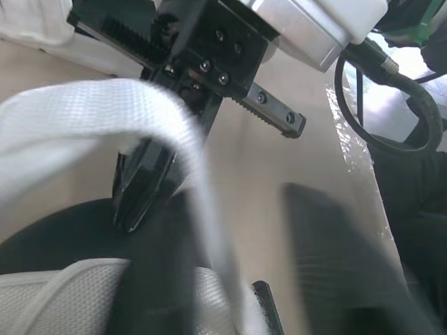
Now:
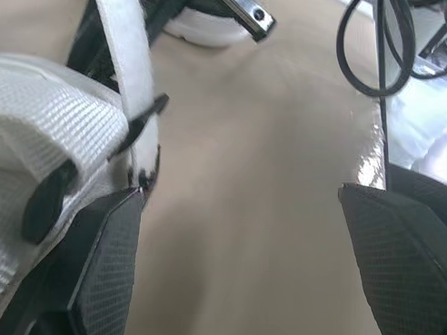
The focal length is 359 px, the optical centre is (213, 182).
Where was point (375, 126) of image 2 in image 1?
[363, 150]
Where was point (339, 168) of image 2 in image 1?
[351, 216]
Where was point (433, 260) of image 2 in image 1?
on the gripper
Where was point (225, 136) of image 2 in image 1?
[255, 217]
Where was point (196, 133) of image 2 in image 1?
[231, 223]
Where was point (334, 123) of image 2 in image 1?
[332, 161]
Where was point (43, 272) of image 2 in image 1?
on the gripper
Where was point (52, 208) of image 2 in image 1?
on the gripper
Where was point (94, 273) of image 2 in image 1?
on the gripper
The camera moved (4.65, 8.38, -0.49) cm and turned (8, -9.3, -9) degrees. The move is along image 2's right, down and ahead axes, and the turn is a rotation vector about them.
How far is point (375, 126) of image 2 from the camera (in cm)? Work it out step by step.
Match in image 1: (363, 150)
Lens distortion: small
Corrected for the turn = (363, 150) rotated by (-8, 9.3, 9) degrees = (437, 230)
Disparity in y = 230 - 126 = 104 px
Pixels from centre = 230 - 182 = 48 px
Depth = (focal length * move down - pixels from centre * move ahead) / disparity = (359 * 8.38 - 48 * (-0.49)) / 104 = (3008.42 - (-23.52)) / 104 = 3031.94 / 104 = 29.2 cm
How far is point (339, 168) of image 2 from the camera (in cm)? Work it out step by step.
Match in image 1: (351, 216)
Lens distortion: small
Corrected for the turn = (351, 216) rotated by (-8, 9.3, 9) degrees = (416, 301)
Disparity in y = 301 - 168 = 133 px
Pixels from centre = 301 - 182 = 119 px
Depth = (focal length * move down - pixels from centre * move ahead) / disparity = (359 * 8.38 - 119 * (-0.49)) / 133 = (3008.42 - (-58.31)) / 133 = 3066.73 / 133 = 23.1 cm
